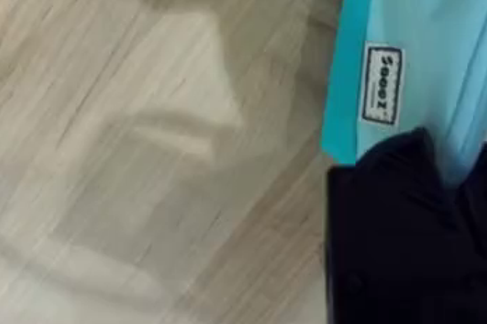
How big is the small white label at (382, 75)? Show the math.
Physical size ≈ 3.0 cm
Opposite edges: (378, 123), (385, 46)
Size in the image = √((385 - 378)² + (123 - 46)²) = 77 px
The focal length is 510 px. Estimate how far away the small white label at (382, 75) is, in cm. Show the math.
Distance from the camera = focal length · physical size / size in the image = 510 · 3.0 / 77 = 19.9 cm
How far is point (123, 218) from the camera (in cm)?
24.4
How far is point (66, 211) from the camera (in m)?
0.24
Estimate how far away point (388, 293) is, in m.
0.12
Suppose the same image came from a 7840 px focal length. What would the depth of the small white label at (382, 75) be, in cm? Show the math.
Distance from the camera = focal length · physical size / size in the image = 7840 · 3.0 / 77 = 305.5 cm
